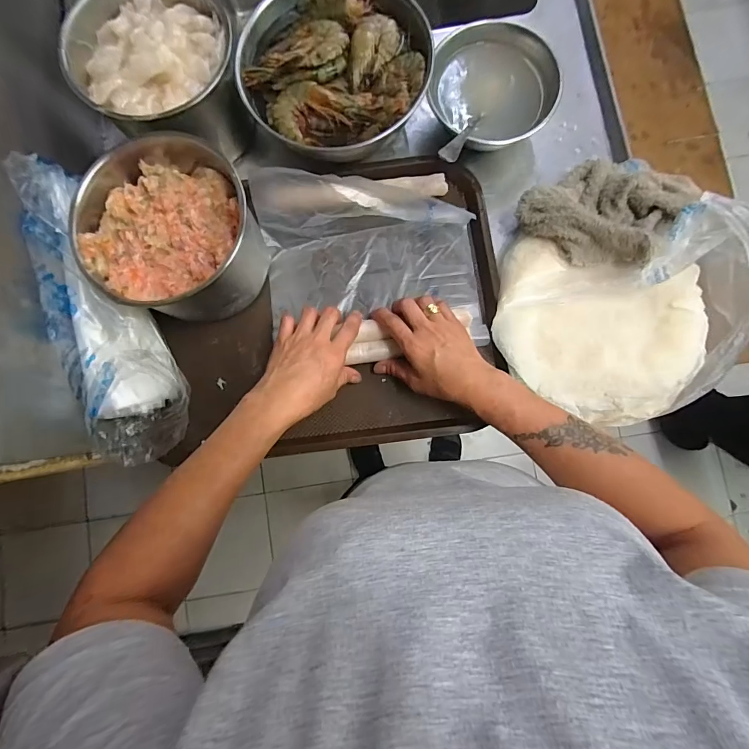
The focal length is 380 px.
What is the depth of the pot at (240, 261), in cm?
42.3
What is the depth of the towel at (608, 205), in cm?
43.6
